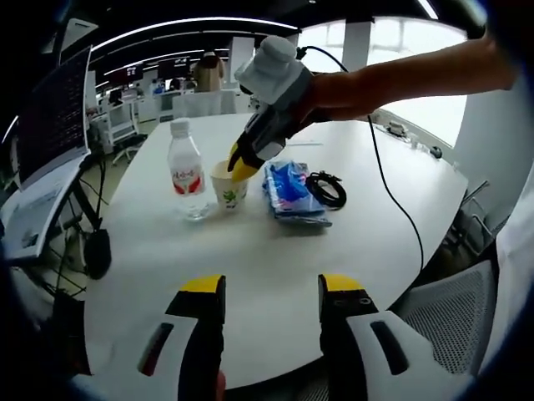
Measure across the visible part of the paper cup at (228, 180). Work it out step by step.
Physical size ≈ 9.0 cm
Edges: (223, 161), (237, 208)
Size in pixels = sqrt((237 - 223)^2 + (208 - 161)^2) = 49 px
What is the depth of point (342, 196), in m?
0.377
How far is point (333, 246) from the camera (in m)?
0.278
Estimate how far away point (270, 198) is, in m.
0.327
